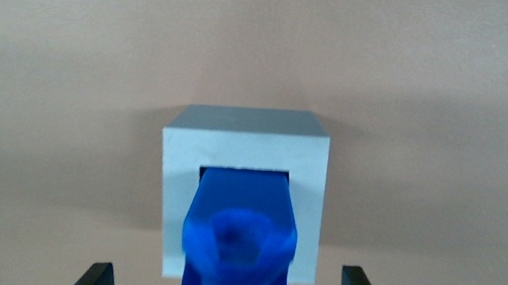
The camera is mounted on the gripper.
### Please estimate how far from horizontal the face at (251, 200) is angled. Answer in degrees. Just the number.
89

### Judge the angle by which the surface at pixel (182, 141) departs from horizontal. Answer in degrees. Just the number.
1

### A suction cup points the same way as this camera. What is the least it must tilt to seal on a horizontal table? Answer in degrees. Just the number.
14

